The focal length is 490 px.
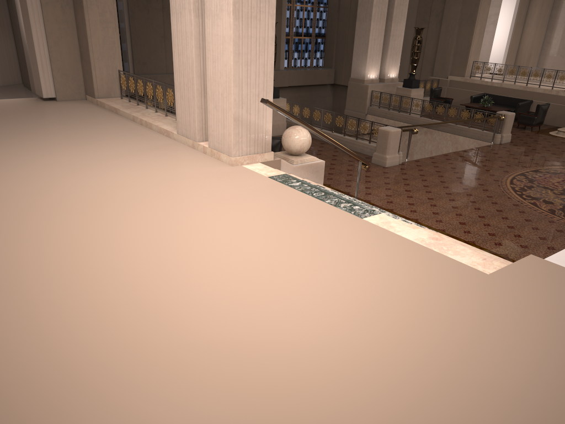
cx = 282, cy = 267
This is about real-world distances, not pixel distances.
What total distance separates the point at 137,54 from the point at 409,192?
533 inches

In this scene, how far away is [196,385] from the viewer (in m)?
2.91

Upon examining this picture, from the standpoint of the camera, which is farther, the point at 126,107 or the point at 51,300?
the point at 126,107

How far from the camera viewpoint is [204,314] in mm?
3592

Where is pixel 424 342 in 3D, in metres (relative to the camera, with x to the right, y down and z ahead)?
(0.99, 0.52, 3.40)

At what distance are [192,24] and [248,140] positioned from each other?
1.83m

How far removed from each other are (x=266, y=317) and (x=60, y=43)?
10.1 metres

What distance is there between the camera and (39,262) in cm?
420

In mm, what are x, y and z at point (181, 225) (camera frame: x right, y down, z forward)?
(-1053, -440, 5057)

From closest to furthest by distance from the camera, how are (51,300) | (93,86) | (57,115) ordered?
(51,300)
(57,115)
(93,86)

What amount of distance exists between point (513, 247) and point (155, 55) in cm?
1617

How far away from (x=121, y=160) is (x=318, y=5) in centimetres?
1973

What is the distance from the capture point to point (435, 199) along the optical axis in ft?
30.1

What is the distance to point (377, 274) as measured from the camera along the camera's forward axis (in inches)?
168

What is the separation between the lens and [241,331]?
3.42m

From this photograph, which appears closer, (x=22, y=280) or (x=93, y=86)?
(x=22, y=280)

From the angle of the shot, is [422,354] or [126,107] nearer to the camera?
[422,354]

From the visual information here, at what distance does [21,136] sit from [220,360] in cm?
694

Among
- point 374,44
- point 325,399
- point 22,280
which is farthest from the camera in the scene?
point 374,44

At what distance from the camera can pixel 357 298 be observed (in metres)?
3.88

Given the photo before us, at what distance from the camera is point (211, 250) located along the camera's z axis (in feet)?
15.0

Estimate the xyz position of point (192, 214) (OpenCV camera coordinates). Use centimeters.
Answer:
(-99, -59, 534)

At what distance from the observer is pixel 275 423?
266cm
